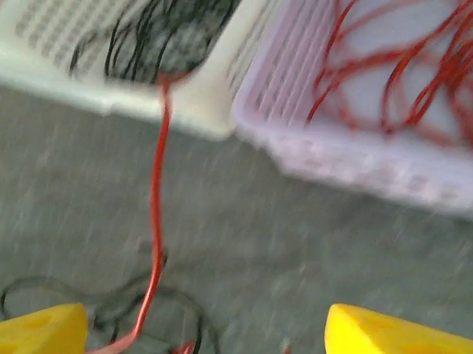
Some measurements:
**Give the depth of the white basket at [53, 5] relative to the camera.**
It's about 34.9 cm away.

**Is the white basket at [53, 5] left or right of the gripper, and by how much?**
Should be 15.0 cm left.

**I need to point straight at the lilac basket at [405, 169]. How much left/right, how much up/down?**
8.7 cm right and 1.1 cm up, roughly.

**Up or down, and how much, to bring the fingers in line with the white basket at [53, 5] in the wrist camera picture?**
Move 8.0 cm up.

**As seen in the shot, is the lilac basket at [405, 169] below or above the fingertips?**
The lilac basket at [405, 169] appears above the fingertips in the shot.

